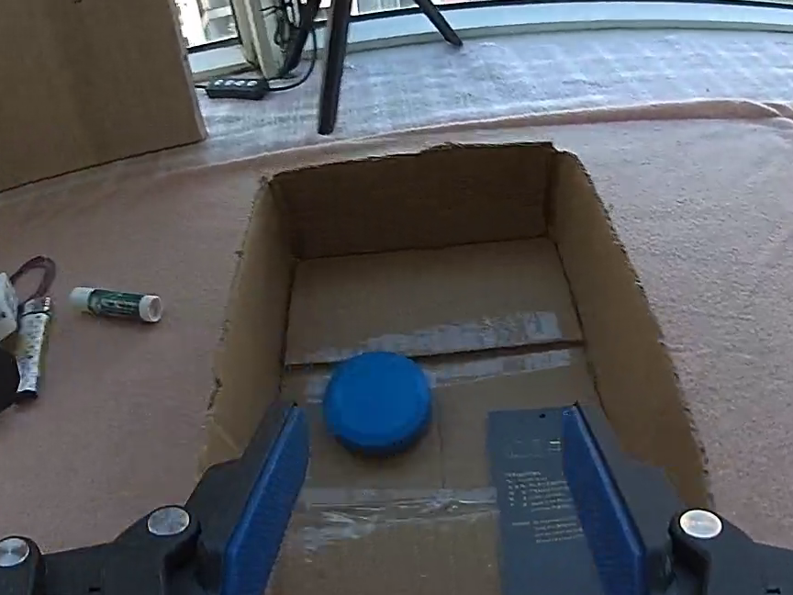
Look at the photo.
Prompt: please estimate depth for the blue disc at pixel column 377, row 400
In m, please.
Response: 0.248m

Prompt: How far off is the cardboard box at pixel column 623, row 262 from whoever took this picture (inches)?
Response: 9.2in

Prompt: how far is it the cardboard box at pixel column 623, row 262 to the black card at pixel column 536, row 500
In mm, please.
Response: 108mm

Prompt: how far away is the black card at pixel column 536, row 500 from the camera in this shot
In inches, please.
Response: 8.6in

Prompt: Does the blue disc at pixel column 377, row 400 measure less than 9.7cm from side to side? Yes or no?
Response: Yes

